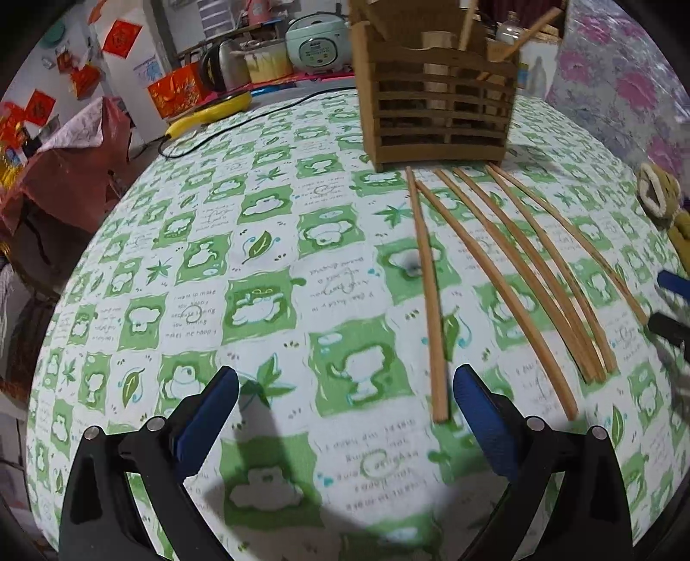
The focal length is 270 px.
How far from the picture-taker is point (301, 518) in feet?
0.26

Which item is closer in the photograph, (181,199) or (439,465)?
(439,465)

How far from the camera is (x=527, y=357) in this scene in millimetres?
113

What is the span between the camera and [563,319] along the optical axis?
11.9 cm

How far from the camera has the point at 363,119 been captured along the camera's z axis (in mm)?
217

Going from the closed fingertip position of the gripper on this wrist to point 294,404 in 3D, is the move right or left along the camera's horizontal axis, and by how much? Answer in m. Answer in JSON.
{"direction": "left", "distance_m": 0.023}

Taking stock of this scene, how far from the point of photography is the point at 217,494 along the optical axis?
8.3cm

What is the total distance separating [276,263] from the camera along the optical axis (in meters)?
0.16

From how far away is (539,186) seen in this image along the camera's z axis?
0.654ft

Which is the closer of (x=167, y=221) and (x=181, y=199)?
(x=167, y=221)

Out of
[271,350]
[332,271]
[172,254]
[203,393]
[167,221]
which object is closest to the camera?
[203,393]

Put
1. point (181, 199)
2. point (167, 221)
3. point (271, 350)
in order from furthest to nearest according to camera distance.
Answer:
point (181, 199) > point (167, 221) > point (271, 350)

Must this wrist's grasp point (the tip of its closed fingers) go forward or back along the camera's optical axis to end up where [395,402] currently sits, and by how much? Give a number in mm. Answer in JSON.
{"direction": "back", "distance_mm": 22}

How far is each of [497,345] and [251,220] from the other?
185 millimetres

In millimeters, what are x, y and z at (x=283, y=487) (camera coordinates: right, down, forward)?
(-26, 81, 88)

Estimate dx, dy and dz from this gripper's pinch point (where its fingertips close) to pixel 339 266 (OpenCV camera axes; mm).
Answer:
(-4, -51, 25)

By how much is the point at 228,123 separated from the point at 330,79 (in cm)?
40.3

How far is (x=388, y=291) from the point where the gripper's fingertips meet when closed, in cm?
4.5

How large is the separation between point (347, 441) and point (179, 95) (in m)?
2.07

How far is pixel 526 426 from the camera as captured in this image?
62mm

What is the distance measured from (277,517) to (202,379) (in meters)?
0.08

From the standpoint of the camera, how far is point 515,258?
147mm

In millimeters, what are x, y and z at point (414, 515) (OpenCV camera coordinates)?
(28, 90, 77)

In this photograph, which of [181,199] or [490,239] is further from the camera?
[181,199]

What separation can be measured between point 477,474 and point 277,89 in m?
0.97

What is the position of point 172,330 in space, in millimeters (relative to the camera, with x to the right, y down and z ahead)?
(-107, 22, 137)

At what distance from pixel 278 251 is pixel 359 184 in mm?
91
